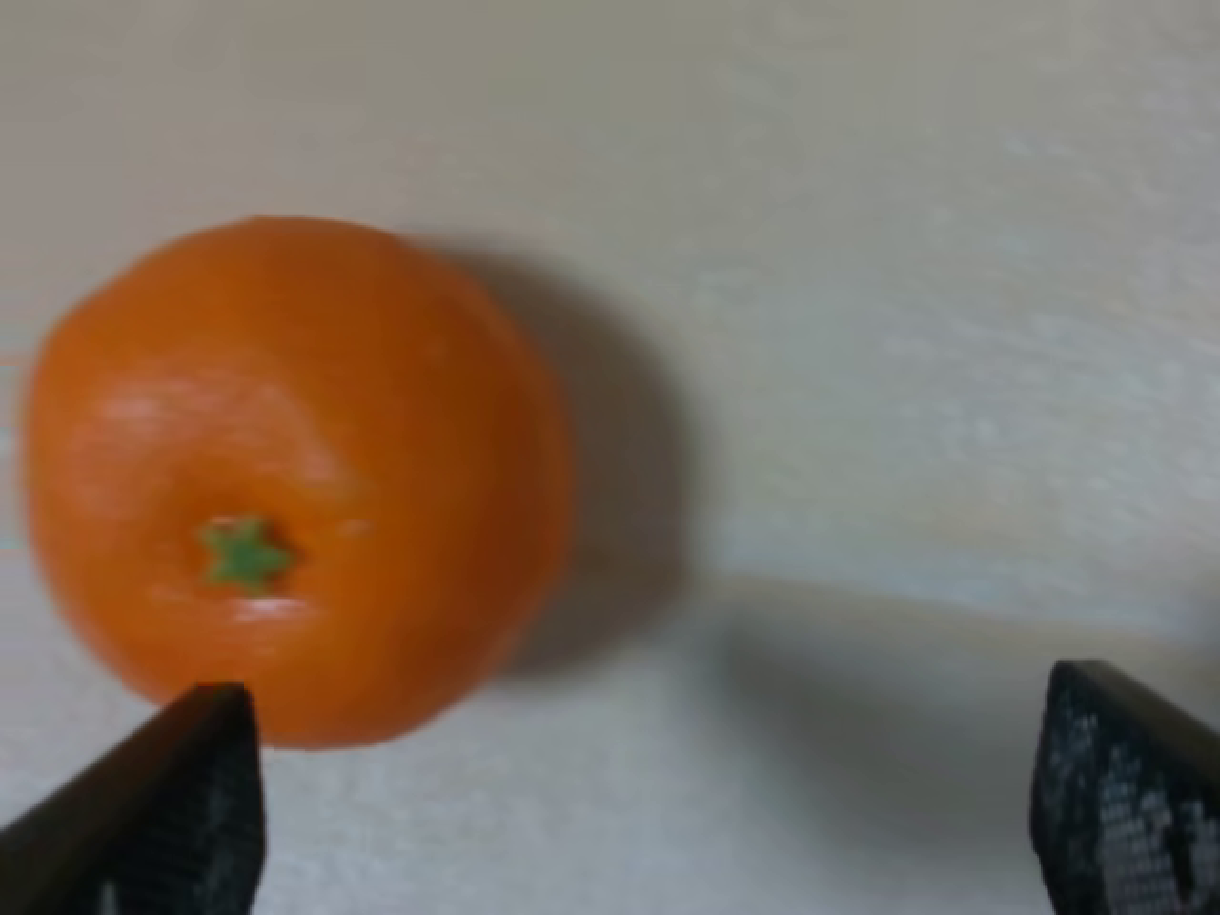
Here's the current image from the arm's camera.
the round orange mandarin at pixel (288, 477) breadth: 7.5 cm.
